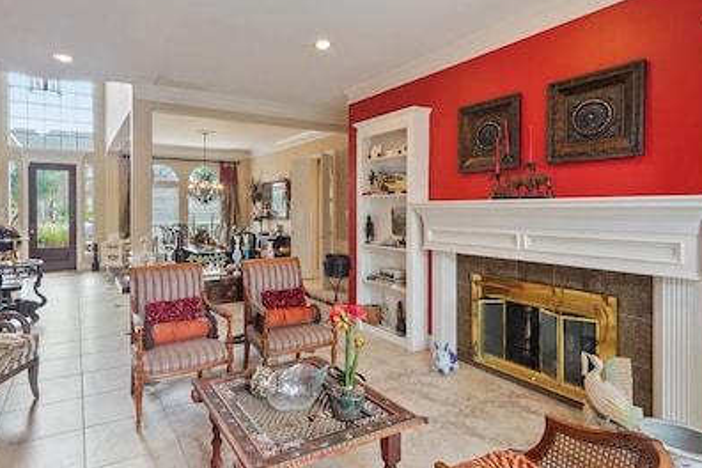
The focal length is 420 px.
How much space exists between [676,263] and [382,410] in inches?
70.6

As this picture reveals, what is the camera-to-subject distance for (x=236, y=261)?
18.4 feet

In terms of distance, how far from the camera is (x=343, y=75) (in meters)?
4.36

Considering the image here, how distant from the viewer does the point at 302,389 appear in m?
2.14

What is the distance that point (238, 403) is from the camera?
2.02 m

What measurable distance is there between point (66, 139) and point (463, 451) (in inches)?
358

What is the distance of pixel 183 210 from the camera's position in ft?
32.4

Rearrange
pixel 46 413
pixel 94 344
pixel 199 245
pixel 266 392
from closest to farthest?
pixel 266 392, pixel 46 413, pixel 94 344, pixel 199 245

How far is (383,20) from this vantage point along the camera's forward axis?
312 centimetres

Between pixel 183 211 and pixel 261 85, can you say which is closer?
pixel 261 85

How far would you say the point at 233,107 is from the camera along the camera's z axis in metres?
5.04

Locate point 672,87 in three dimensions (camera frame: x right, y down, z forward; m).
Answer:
(1.77, -0.83, 2.57)

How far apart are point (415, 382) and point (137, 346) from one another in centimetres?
211

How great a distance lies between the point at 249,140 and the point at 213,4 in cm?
614

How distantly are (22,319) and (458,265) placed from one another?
3.55 m

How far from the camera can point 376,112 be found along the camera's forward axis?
15.4ft

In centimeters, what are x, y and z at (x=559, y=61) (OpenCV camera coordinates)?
(141, -120, 306)

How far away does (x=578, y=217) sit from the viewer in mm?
2856

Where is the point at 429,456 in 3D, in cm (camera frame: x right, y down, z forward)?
(41, 122, 241)

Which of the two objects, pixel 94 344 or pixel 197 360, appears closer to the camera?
pixel 197 360

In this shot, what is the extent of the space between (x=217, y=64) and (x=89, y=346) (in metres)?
3.06

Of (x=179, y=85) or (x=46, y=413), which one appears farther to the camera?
(x=179, y=85)

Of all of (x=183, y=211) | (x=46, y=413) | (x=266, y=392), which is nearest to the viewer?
(x=266, y=392)
